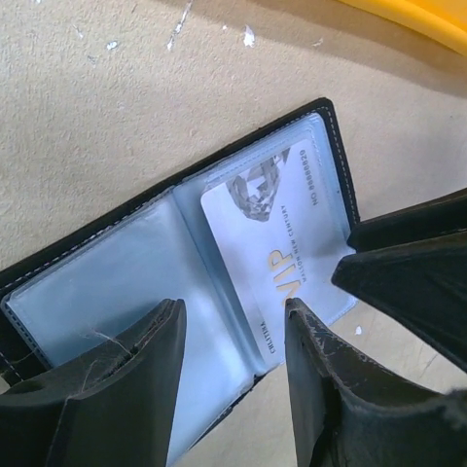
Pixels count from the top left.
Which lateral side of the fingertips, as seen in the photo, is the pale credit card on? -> right
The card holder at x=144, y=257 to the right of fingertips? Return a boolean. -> False
